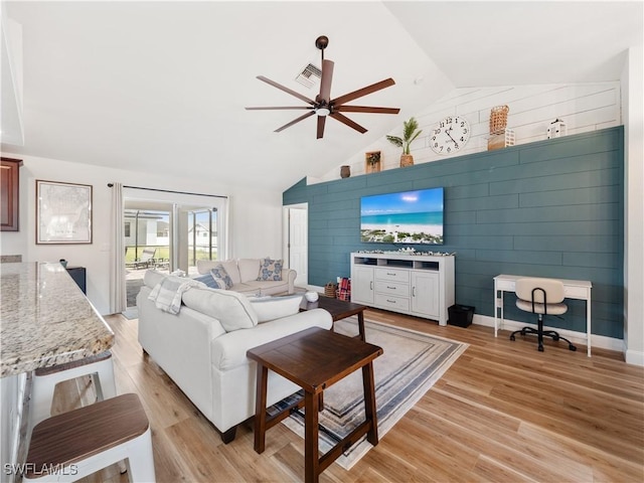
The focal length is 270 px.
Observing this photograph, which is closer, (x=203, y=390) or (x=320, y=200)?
(x=203, y=390)

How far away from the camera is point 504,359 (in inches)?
112

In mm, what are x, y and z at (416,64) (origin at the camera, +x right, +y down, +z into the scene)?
(1284, -2410, 3744)

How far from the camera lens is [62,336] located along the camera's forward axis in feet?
2.09

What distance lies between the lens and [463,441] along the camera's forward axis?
1.75m

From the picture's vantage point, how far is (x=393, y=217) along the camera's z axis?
4.86 metres

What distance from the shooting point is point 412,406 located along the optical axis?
2.10 m

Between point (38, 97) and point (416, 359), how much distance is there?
4.95m

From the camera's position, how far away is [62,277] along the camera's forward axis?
1610 mm

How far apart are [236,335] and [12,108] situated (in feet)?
6.18

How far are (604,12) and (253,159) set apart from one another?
467 centimetres

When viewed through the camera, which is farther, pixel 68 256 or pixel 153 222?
pixel 153 222

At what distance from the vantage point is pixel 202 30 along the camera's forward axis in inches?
105

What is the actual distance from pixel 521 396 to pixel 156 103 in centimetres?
486

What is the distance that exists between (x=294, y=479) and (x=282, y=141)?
4573 millimetres

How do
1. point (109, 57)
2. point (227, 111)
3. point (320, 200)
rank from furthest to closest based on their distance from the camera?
point (320, 200) → point (227, 111) → point (109, 57)

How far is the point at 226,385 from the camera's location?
1650 millimetres

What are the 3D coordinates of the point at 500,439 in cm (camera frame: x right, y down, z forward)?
(114, 127, 176)

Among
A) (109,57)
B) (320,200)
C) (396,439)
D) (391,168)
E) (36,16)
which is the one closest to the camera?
(396,439)

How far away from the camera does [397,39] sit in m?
3.30

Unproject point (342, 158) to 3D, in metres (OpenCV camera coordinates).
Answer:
(0.44, -1.78, 5.88)

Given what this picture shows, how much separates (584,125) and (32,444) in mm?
5224

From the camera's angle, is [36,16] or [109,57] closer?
[36,16]
